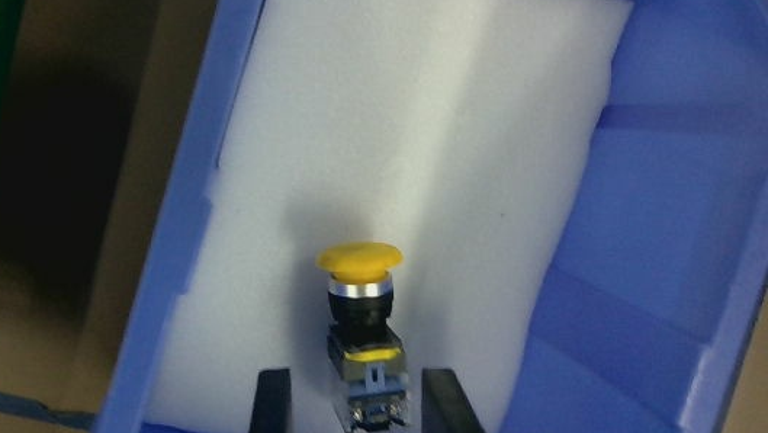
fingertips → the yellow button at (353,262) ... 5.2 inches
